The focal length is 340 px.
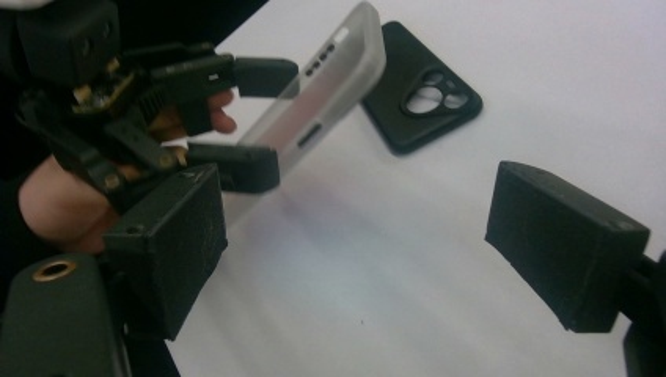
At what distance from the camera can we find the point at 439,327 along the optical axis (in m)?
0.19

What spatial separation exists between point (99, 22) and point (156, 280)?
0.16 meters

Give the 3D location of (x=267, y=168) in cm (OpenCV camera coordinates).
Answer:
(-2.9, -0.9, 15.4)

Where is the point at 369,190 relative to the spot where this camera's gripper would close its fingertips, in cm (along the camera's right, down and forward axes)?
(2.0, -0.4, 14.7)

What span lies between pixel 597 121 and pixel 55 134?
0.31m

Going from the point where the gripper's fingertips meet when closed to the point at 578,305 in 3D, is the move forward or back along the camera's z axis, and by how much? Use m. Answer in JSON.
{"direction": "back", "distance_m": 0.046}

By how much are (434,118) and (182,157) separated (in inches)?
7.24

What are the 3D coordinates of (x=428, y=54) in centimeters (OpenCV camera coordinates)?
(8.5, -12.0, 30.4)

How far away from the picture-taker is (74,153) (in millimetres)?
153

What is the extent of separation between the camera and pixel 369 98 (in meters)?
0.30

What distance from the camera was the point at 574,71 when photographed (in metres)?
0.25

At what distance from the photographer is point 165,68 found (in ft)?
0.64

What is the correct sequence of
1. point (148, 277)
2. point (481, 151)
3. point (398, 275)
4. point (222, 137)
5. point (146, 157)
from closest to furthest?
point (148, 277) < point (146, 157) < point (398, 275) < point (481, 151) < point (222, 137)

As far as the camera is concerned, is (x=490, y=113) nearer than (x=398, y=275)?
No

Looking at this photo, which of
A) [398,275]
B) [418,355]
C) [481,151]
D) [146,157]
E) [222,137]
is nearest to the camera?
[146,157]

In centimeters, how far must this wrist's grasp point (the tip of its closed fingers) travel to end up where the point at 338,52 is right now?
11.0

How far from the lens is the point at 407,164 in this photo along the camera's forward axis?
26.0 cm

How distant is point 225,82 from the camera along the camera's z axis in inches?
8.07

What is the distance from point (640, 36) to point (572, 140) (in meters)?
0.10

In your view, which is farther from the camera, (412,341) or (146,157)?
(412,341)

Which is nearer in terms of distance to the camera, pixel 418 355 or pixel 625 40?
pixel 418 355

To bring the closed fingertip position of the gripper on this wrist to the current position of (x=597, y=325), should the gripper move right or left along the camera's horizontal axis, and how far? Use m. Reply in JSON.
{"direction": "right", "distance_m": 0.044}

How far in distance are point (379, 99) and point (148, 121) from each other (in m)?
0.18

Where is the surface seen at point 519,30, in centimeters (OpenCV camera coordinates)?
(16.0, -13.5, 29.0)

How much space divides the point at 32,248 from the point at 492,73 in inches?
13.53

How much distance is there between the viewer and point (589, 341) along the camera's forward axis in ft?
0.53

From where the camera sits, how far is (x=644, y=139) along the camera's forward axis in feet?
0.66
